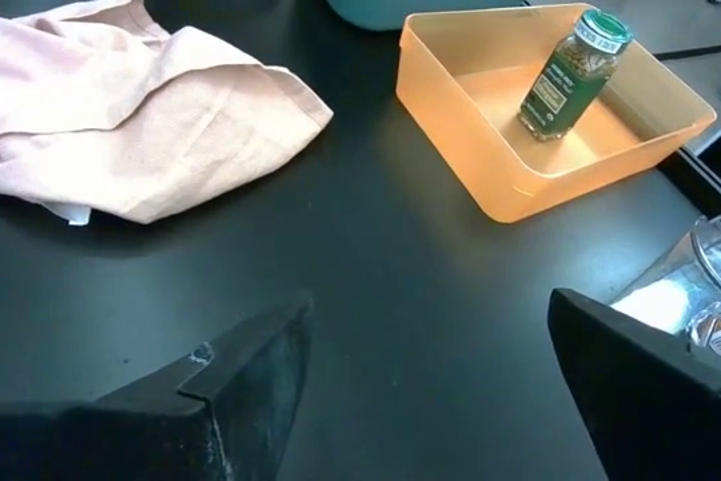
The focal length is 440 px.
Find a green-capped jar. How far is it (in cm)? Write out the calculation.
Location: (580, 67)
Edges: (549, 58), (598, 93)
Apparent size = √((598 − 549)² + (93 − 58)²) = 60 px
Physical size ≈ 5.2 cm
Distance = focal length × physical size ÷ apparent size = 440 × 5.2 ÷ 60 = 38.1 cm
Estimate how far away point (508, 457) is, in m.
0.247
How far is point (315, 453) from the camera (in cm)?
22.3
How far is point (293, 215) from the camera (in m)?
0.301
